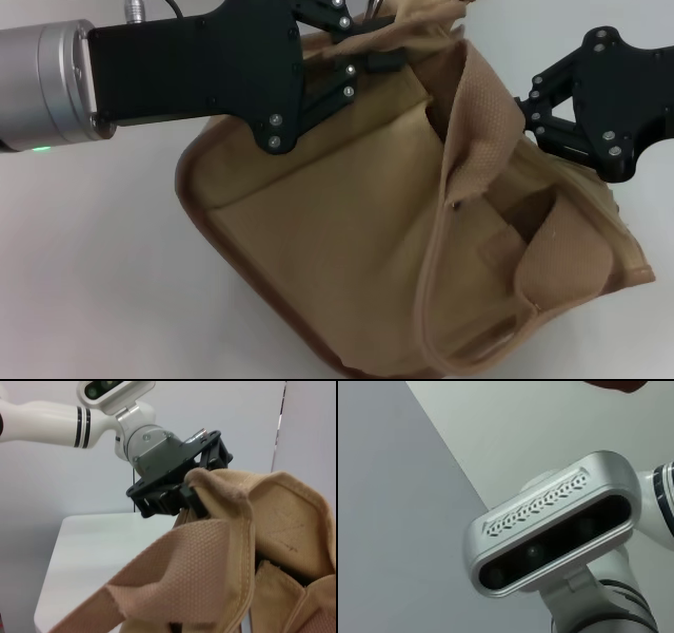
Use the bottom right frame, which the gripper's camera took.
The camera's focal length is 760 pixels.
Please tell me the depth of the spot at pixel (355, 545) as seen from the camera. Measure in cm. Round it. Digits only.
80
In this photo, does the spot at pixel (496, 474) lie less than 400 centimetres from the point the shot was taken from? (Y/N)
Y.
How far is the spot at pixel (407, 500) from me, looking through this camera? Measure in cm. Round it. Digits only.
80
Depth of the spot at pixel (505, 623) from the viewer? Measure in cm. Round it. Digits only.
79
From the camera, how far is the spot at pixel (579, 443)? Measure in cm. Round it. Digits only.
234
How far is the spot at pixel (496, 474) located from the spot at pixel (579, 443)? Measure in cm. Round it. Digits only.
27
